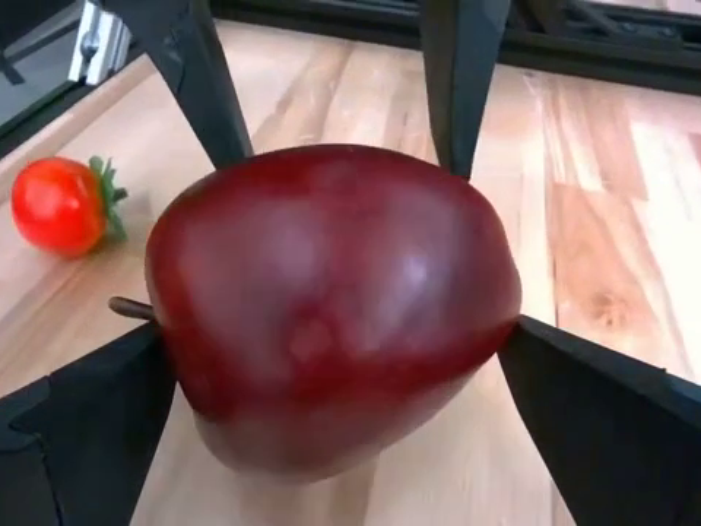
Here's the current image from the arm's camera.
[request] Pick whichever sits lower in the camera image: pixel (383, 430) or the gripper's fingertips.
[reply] Pixel (383, 430).
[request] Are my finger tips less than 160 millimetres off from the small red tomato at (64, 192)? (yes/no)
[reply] Yes.
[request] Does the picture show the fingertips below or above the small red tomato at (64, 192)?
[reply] Below.
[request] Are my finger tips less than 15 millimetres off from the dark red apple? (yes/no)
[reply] No.
